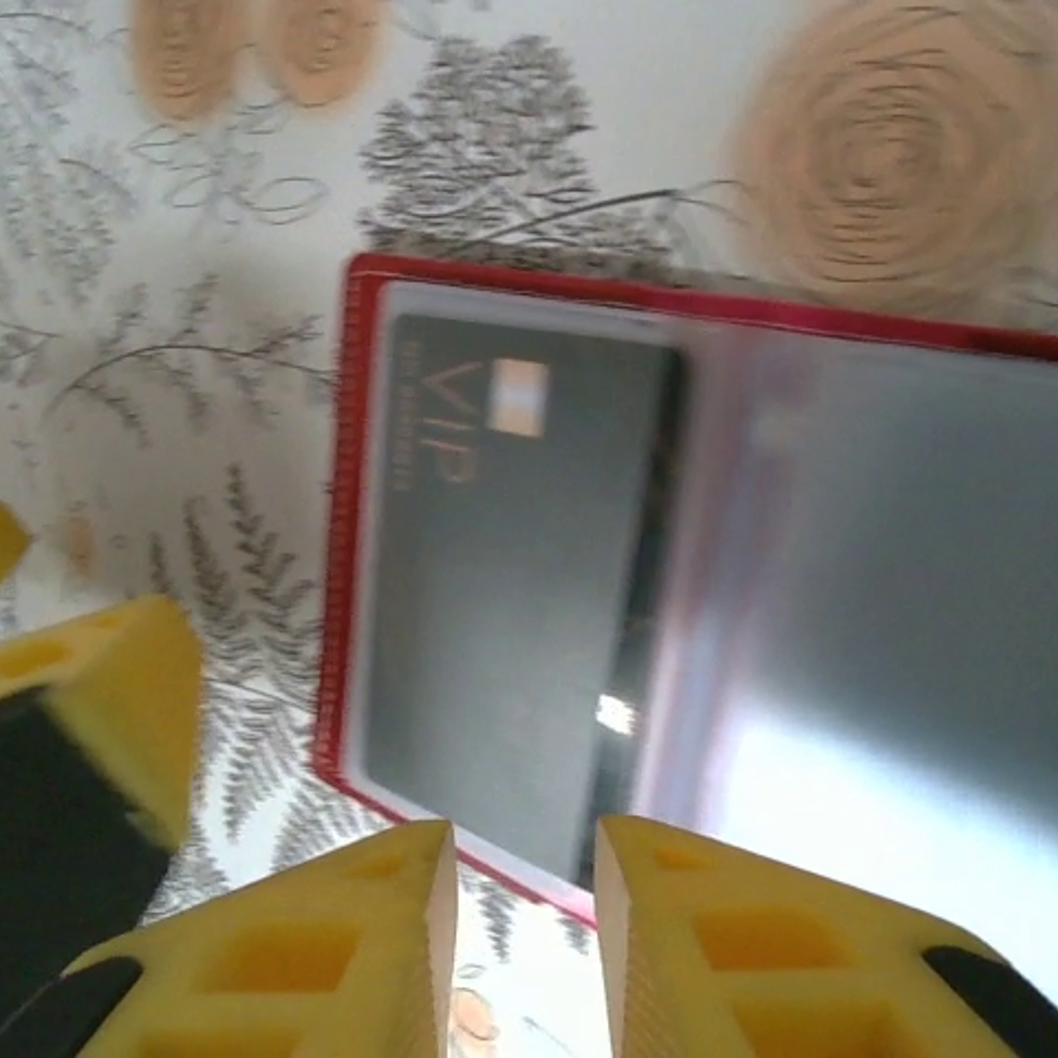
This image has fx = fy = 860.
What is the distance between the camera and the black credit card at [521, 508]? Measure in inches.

It's 5.7 inches away.

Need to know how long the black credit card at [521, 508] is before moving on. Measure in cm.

About 9.3 centimetres, I think.

